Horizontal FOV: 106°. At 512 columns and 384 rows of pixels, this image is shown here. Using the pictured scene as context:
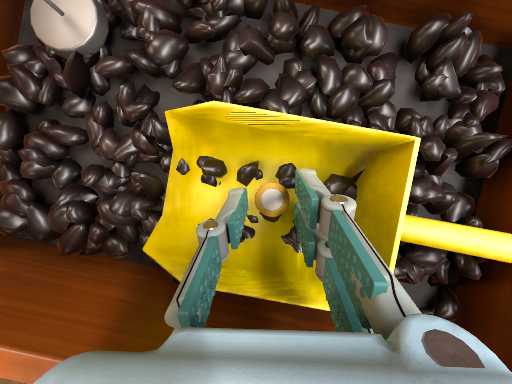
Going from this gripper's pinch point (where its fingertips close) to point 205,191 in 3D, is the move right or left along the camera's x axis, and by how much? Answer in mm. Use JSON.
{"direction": "left", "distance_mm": 51}

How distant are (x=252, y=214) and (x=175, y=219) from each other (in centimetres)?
6.3

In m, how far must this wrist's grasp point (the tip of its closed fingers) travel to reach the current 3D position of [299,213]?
0.019

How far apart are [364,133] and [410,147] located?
0.025 meters

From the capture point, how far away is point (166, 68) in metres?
0.157

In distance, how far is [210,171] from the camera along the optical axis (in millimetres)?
146

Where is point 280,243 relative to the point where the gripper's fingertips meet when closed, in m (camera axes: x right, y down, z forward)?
(0.009, 0.029, 0.024)

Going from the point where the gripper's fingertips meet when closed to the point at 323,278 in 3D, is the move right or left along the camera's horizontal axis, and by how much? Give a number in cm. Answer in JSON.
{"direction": "right", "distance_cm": 2.4}

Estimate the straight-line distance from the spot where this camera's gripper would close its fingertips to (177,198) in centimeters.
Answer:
7.9

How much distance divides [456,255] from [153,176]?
24.6 cm

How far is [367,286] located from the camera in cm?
5.0

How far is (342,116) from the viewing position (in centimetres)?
16.4

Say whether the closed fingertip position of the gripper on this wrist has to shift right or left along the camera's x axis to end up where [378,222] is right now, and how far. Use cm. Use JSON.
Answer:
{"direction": "right", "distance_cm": 6.5}

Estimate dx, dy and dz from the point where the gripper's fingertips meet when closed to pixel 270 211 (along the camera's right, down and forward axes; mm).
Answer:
(1, 4, 24)

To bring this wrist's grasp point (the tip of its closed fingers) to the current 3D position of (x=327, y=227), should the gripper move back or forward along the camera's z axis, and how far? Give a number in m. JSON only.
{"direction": "back", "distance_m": 0.042}

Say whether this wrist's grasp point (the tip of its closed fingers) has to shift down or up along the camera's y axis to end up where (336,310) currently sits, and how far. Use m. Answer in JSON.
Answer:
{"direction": "down", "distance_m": 0.036}

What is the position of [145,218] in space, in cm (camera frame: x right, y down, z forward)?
(-9.2, 2.2, 16.1)

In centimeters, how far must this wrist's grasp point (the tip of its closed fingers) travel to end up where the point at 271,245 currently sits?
3.7

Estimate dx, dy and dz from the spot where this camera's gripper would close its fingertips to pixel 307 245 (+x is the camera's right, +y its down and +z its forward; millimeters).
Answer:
(18, 17, -24)

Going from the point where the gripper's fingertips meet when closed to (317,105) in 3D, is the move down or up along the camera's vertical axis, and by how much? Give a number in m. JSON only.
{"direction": "up", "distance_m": 0.083}
